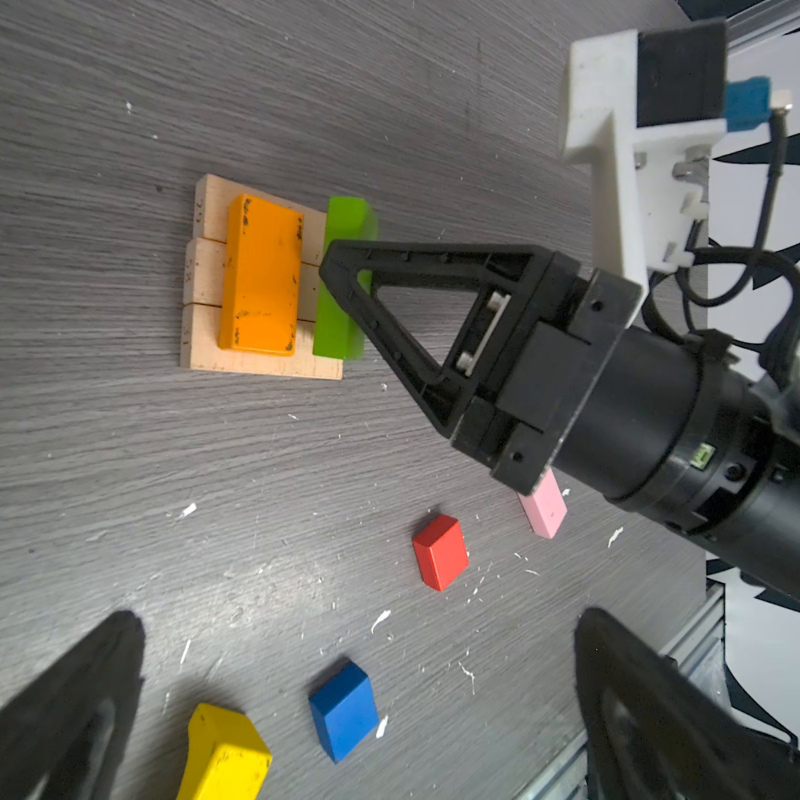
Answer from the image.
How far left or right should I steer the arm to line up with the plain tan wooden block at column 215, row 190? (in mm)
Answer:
Around 53mm to the left.
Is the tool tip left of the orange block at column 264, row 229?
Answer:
no
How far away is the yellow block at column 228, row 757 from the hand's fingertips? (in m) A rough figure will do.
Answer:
0.13m away.
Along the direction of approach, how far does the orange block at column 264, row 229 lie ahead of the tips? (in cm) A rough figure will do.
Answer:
Roughly 13cm ahead of the tips.
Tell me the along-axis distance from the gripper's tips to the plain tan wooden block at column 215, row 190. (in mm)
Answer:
137mm ahead.
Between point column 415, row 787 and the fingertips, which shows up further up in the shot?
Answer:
In the shot, the fingertips appear further up.
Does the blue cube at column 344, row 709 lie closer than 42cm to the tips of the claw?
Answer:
yes
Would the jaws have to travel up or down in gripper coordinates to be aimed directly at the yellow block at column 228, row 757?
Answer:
It's down.
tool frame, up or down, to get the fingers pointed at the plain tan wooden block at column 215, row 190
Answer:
Move the gripper up.
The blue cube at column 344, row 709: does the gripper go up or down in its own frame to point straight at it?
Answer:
The gripper should go down.
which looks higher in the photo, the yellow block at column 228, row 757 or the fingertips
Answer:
The fingertips are higher in the photo.
